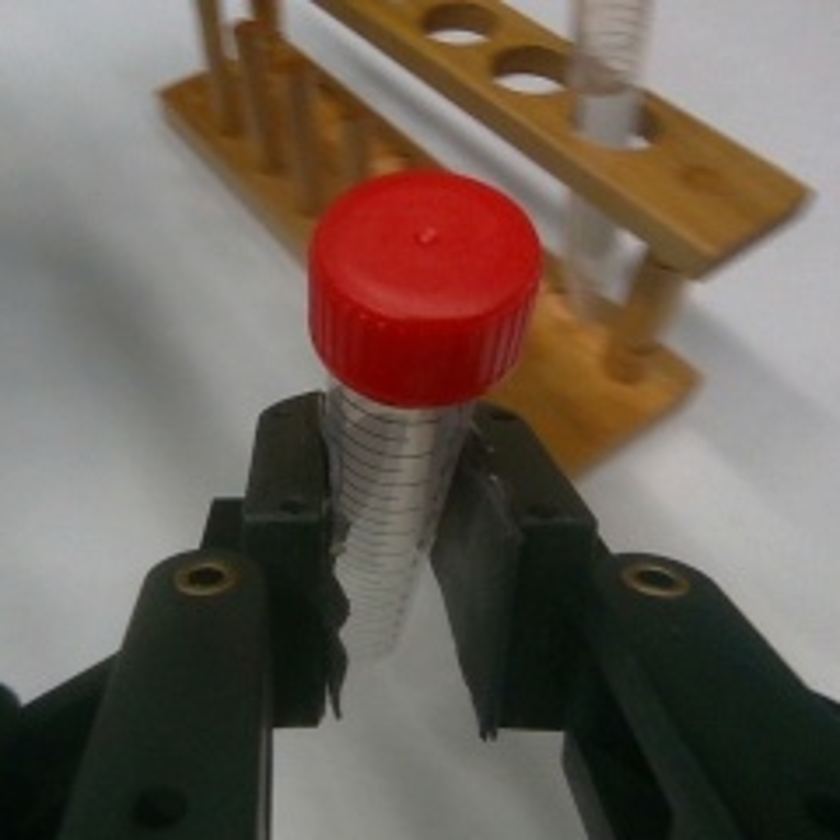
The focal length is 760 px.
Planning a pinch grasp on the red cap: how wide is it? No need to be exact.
Roughly 16 mm
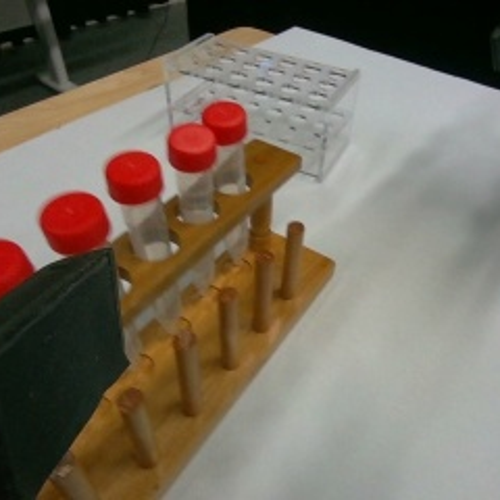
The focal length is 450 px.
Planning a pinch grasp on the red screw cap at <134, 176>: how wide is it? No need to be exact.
Roughly 19 mm
